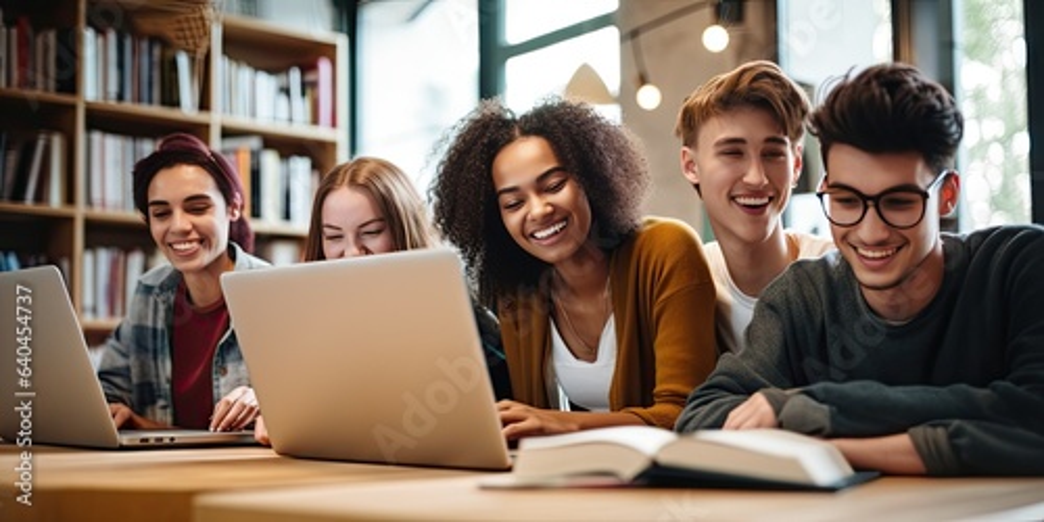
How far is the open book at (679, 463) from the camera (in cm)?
113.5
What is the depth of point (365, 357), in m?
1.443
